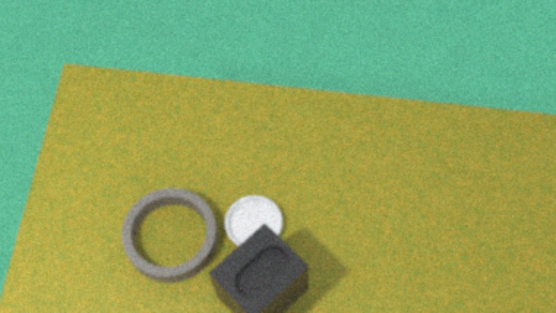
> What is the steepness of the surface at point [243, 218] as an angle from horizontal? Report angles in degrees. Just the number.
1
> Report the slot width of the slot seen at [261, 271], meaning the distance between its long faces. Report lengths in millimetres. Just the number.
30
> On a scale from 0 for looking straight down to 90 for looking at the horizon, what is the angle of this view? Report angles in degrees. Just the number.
25
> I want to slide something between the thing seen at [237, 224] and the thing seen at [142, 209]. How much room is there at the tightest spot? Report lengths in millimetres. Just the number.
10
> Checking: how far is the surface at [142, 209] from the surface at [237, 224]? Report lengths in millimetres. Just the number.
98
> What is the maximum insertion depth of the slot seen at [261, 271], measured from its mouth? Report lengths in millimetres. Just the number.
10
